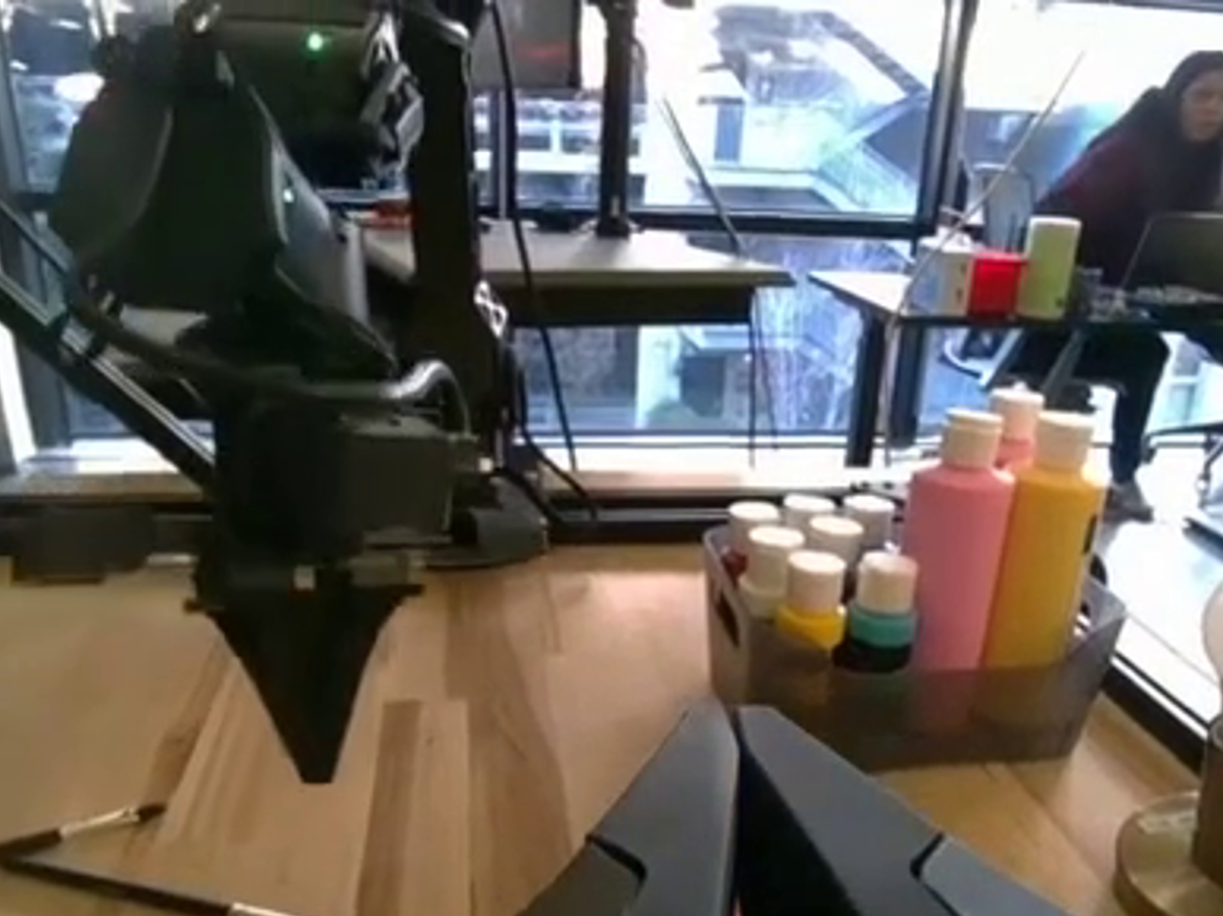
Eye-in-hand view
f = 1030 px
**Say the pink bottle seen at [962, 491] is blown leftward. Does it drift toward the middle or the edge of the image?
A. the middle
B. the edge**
A.

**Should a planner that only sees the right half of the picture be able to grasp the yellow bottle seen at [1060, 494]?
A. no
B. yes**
B.

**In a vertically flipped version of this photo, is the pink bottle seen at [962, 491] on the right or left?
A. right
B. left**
A.

